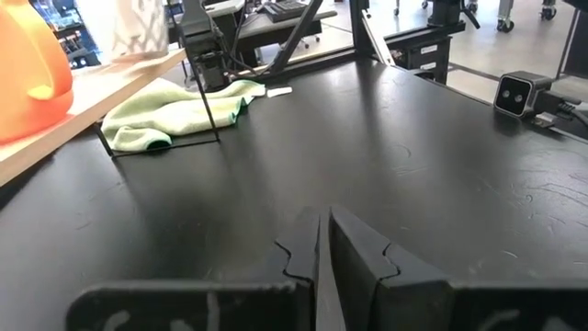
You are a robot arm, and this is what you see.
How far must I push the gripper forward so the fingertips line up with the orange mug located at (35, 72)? Around 0.097 metres to go.
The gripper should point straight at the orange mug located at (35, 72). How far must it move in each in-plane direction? 0.174 metres left and 0.049 metres up.
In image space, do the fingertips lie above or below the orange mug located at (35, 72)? In the photo, the fingertips are below the orange mug located at (35, 72).
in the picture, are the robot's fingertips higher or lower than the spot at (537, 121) The robot's fingertips are lower in the picture.
